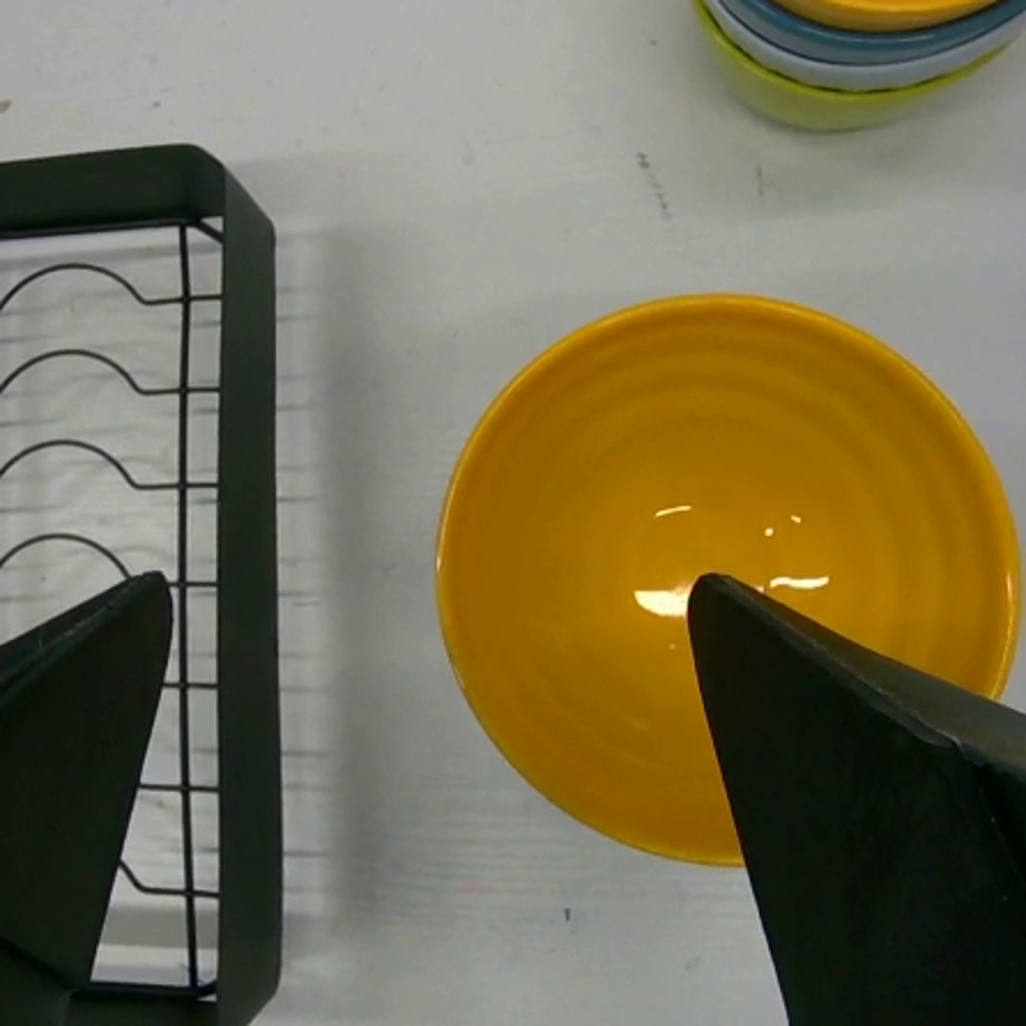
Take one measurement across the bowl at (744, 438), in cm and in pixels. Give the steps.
Physical span: about 12.5 cm
Edge pixels: (476, 713), (951, 406)
Span in the image = sqrt((951 - 476)^2 + (713 - 406)^2) = 566 px
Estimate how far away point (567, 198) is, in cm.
33.9
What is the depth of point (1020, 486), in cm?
30.1
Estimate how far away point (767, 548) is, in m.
0.245
